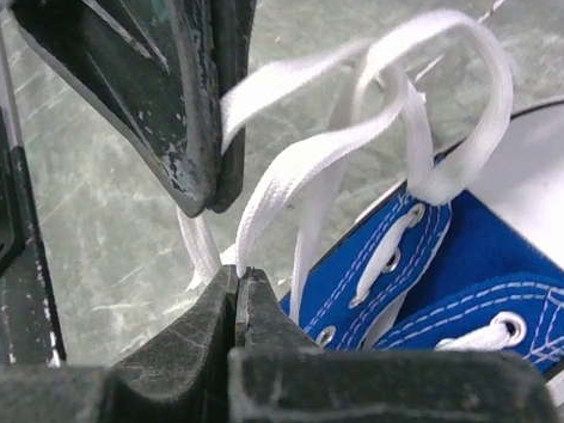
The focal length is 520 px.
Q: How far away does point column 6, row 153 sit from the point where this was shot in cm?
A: roughly 45.0 centimeters
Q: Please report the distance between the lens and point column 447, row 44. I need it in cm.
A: roughly 23.9 centimeters
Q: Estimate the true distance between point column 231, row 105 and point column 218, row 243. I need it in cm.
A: roughly 15.8 centimeters
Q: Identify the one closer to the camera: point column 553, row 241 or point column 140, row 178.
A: point column 553, row 241
